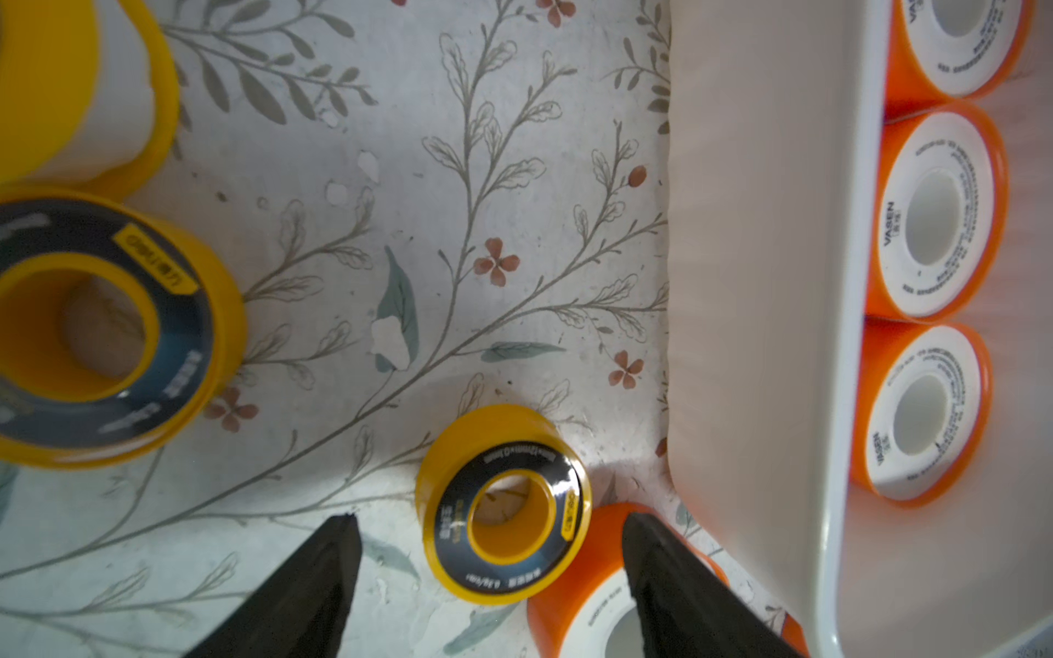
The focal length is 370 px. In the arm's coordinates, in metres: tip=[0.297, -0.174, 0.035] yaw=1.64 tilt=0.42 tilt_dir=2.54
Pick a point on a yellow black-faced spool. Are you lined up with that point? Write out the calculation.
Yellow black-faced spool: pixel (78, 419)
Going straight down, the gripper lands at: (488, 499)
Offset right in the picture ~ -0.090 m
Offset up in the picture ~ 0.034 m
Picture right, in the arm's axes = (cos(yaw), sin(yaw)) = (cos(1.64), sin(1.64)) = (-0.069, 0.998)
Picture up, in the arm's axes = (-sin(yaw), cos(yaw)) = (-0.998, -0.069)
Move = offset right * picture right + offset up * picture up = -0.090 * (-0.069, 0.998) + 0.034 * (-0.998, -0.069) = (-0.028, -0.092) m
New position = tip + move = (0.297, -0.174) + (-0.028, -0.092) = (0.269, -0.266) m
Distance to move = sqrt((-0.028)**2 + (-0.092)**2) = 0.096 m
Lined up (within 0.02 m)? 0.096 >= 0.02, so no
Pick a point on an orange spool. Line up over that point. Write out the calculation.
Orange spool: pixel (923, 398)
Going straight down, the gripper lands at: (488, 499)
Offset right in the picture ~ 0.184 m
Offset up in the picture ~ 0.013 m
Picture right, in the arm's axes = (cos(yaw), sin(yaw)) = (cos(1.64), sin(1.64)) = (-0.069, 0.998)
Picture up, in the arm's axes = (-sin(yaw), cos(yaw)) = (-0.998, -0.069)
Move = offset right * picture right + offset up * picture up = 0.184 * (-0.069, 0.998) + 0.013 * (-0.998, -0.069) = (-0.026, 0.183) m
New position = tip + move = (0.297, -0.174) + (-0.026, 0.183) = (0.271, 0.009) m
Distance to move = sqrt((-0.026)**2 + 0.183**2) = 0.185 m
Lined up to begin with (within 0.02 m)? 0.185 >= 0.02, so no
